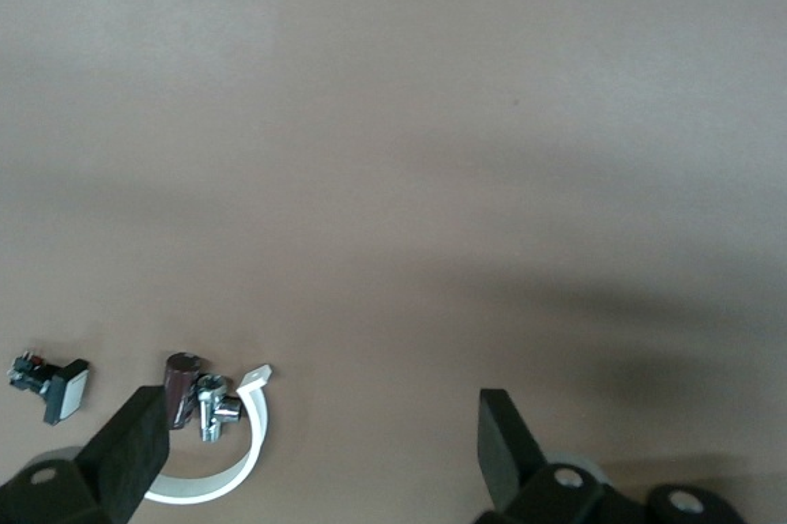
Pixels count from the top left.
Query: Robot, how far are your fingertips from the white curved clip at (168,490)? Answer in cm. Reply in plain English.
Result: Distance from the claw tips to the white curved clip at (168,490) is estimated at 41.7 centimetres.
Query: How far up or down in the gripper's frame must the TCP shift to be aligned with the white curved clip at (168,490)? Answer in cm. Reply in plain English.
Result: The up/down offset of the white curved clip at (168,490) from the tool axis, in the gripper's frame, is 22.3 centimetres down.
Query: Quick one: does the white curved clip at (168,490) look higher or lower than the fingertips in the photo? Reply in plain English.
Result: The white curved clip at (168,490) is lower in the photo.
